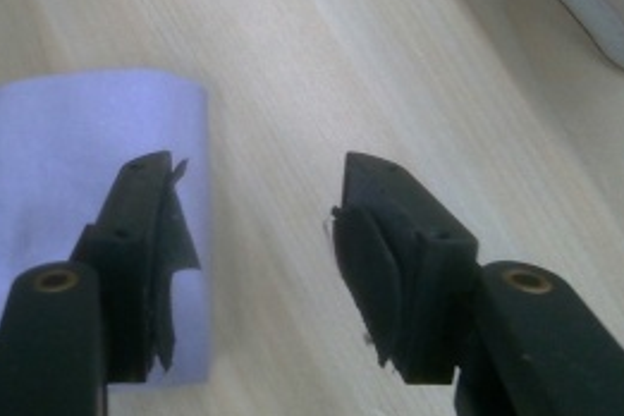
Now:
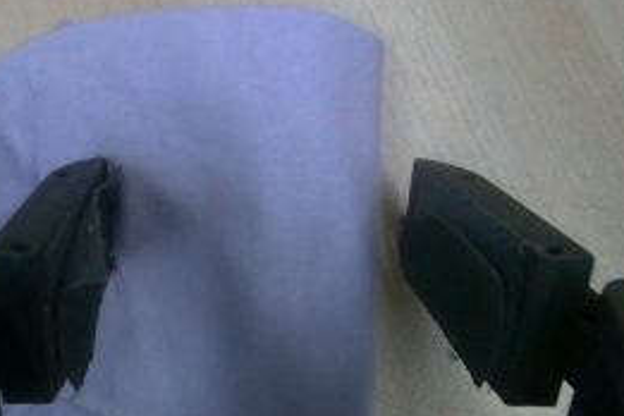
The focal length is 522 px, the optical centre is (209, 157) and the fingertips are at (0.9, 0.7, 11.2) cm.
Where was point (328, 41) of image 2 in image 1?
[162, 89]
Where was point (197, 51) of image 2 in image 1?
[75, 103]
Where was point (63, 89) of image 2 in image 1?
out of view
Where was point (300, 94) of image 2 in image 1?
[142, 127]
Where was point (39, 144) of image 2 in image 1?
out of view
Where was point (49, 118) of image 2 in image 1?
out of view
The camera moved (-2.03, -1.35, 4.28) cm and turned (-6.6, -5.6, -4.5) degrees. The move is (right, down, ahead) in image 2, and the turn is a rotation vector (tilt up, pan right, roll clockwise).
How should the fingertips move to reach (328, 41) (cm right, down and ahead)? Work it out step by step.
Same point in image 1: (162, 89)
Lens distortion: small
With the camera's turn undone = (162, 89) rotated by (6.6, 5.6, 4.5) degrees = (221, 25)
Shift in x = 221 − 328 = -107 px
Pixels from centre = 221 − 209 = 12 px
Depth = (focal length × move right − pixels from centre × move ahead) ÷ shift = (522 × (-2.03) − 12 × 4.28) ÷ (-107) = (-1059.66 − 51.36) ÷ (-107) = -1111.02 ÷ (-107) = 10.4 cm
Right of the camera = (x − centre x) × depth ÷ focal length = (328 − 209) × 10.4 ÷ 522 = 2.4 cm
Down from the camera = (y − centre y) × depth ÷ focal length = (41 − 157) × 10.4 ÷ 522 = -2.3 cm
Offset = (right, down, depth) − fingertips = (2.4, -2.3, 10.4) − (0.9, 0.7, 11.2) = (1.5, -3.0, -0.8) cm
Is that point where the fingertips would close? no
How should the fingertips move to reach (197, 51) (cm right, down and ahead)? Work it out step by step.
Same point in image 1: (75, 103)
Lens distortion: small
With the camera's turn undone = (75, 103) rotated by (6.6, 5.6, 4.5) degrees = (133, 34)
Shift in x = 133 − 197 = -64 px
Pixels from centre = 133 − 209 = -76 px
Depth = (focal length × move right − pixels from centre × move ahead) ÷ shift = (522 × (-2.03) − (-76) × 4.28) ÷ (-64) = (-1059.66 − (-325.28)) ÷ (-64) = -734.38 ÷ (-64) = 11.5 cm
Right of the camera = (x − centre x) × depth ÷ focal length = (197 − 209) × 11.5 ÷ 522 = -0.3 cm
Down from the camera = (y − centre y) × depth ÷ focal length = (51 − 157) × 11.5 ÷ 522 = -2.3 cm
Offset = (right, down, depth) − fingertips = (-0.3, -2.3, 11.5) − (0.9, 0.7, 11.2) = (-1.2, -3.0, 0.3) cm
Is that point where the fingertips would close? no
